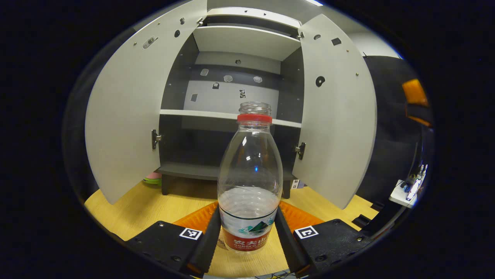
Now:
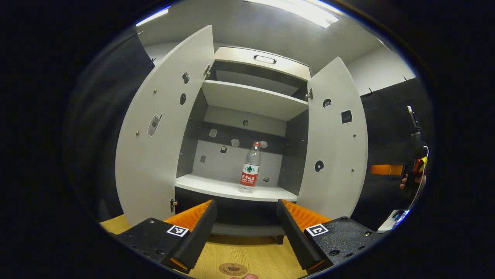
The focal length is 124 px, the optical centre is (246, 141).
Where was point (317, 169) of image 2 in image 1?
[318, 85]
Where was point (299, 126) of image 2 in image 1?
[294, 62]
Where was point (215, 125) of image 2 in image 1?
[207, 65]
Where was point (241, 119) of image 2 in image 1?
[234, 59]
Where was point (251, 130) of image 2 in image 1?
[244, 67]
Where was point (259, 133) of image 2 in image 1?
[253, 70]
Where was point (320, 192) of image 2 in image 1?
[327, 108]
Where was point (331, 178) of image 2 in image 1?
[335, 89]
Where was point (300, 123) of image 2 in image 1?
[294, 59]
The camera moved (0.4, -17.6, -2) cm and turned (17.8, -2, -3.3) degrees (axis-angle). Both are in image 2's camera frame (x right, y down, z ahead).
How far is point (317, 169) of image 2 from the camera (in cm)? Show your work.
Same point in image 1: (318, 85)
Lens distortion: too large to triangulate
Depth ~ 34.3 cm
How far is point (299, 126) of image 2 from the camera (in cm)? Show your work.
Same point in image 1: (294, 62)
Lens distortion: too large to triangulate
Depth ~ 54.1 cm
